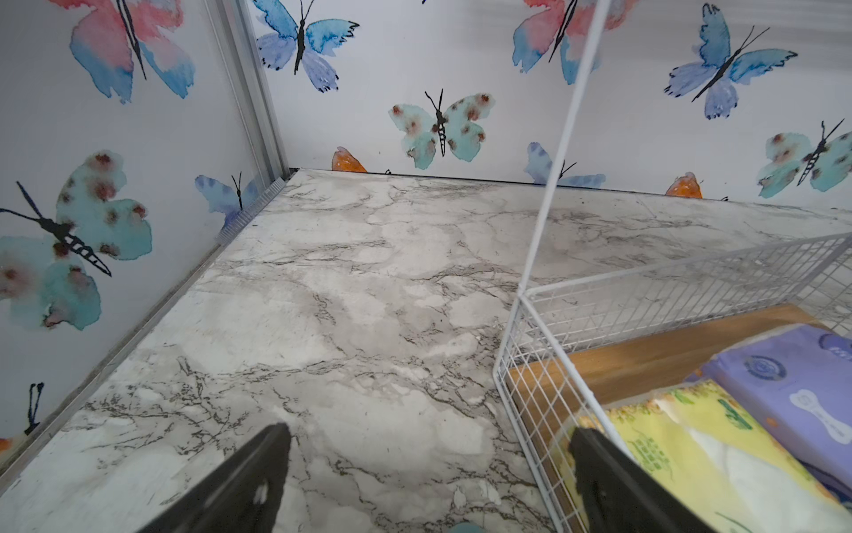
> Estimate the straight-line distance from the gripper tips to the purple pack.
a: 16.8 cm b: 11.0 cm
a: 16.8 cm
